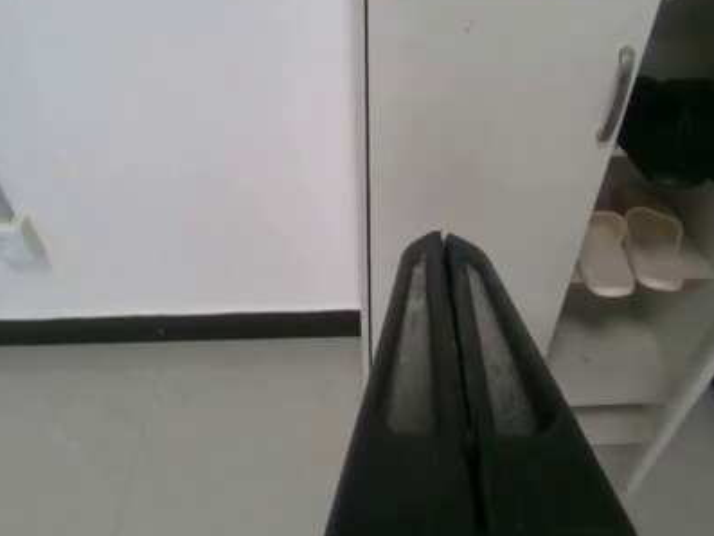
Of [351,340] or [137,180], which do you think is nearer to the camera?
[137,180]

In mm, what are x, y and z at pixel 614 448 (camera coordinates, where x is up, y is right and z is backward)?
(-328, 468, -1037)

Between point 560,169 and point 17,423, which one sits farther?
point 17,423

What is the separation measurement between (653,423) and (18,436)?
1135 millimetres

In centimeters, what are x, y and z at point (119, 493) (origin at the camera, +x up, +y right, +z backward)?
(-38.2, -39.9, -101.6)

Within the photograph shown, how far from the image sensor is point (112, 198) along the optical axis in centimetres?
99.0

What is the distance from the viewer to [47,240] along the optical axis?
1.052 m

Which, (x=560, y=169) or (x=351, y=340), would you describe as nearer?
(x=560, y=169)

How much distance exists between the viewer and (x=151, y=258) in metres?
1.082

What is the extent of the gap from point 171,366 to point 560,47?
943 millimetres

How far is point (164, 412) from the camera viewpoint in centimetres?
111.4

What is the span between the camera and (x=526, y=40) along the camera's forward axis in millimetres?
504

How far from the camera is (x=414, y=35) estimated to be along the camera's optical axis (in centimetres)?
49.5

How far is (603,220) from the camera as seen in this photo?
870 mm

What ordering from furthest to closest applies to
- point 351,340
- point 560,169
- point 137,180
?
point 351,340 → point 137,180 → point 560,169

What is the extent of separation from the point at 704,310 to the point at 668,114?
1.118ft

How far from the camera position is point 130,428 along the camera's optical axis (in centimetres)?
109.6

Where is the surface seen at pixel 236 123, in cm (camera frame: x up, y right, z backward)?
(21.6, -17.7, -89.5)

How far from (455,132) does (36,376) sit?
1.001 m

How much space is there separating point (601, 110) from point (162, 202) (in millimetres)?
708

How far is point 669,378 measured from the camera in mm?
966

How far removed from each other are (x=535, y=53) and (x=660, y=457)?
0.830 meters

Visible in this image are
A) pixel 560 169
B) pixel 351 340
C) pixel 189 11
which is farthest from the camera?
pixel 351 340
